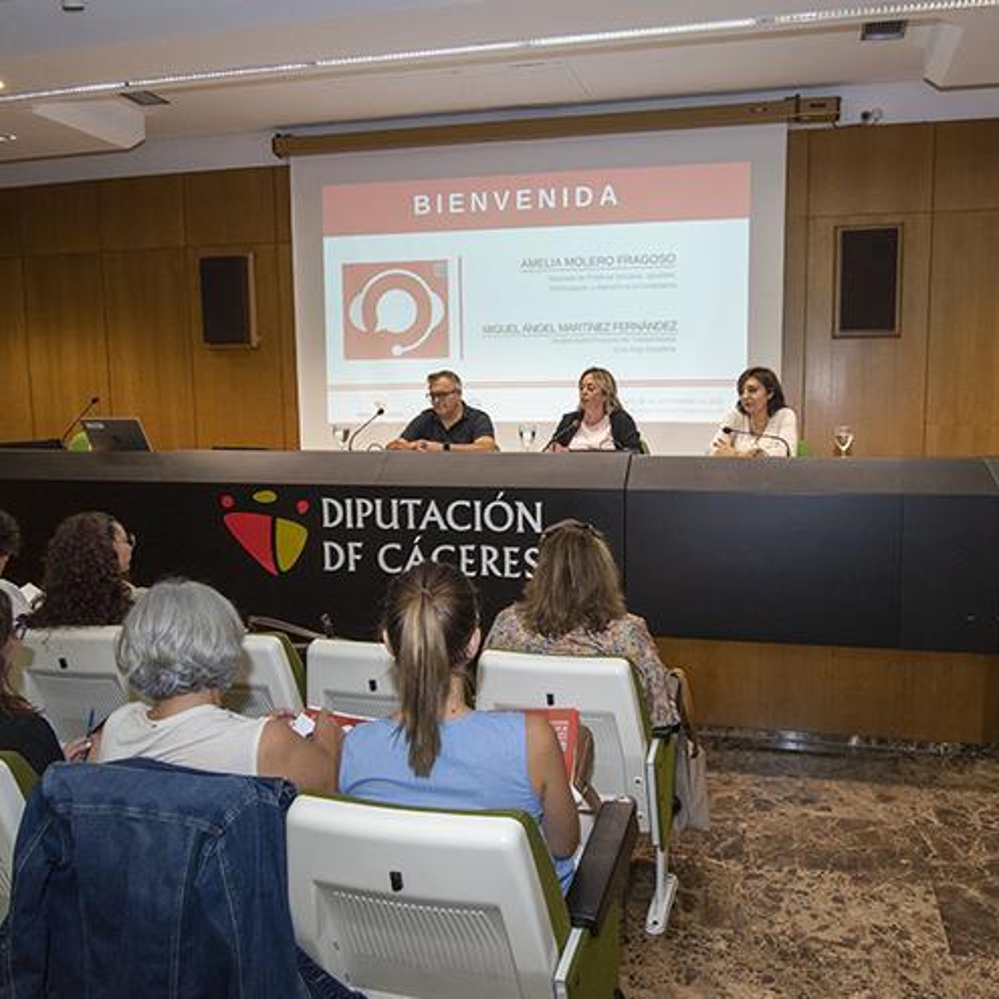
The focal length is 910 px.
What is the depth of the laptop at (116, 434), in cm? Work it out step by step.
Opposite edges: (82, 434), (147, 435)
Physical size ≈ 32.5 cm
Size in pixels = sqrt((147 - 82)^2 + (435 - 434)^2) = 65 px
Distance from the camera = focal length * physical size / size in pixels = 910 * 32.5 / 65 = 455.0 cm
